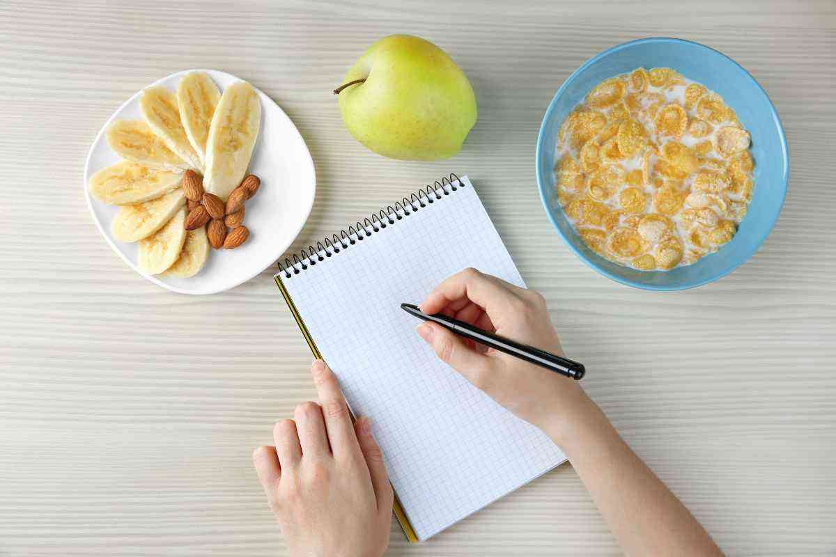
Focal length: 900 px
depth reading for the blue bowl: 62 cm
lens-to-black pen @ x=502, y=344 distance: 56 cm
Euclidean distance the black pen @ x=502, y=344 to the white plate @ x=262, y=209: 20 cm
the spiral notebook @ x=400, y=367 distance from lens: 64 cm
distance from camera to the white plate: 64 cm
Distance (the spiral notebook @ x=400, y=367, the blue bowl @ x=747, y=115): 30 cm
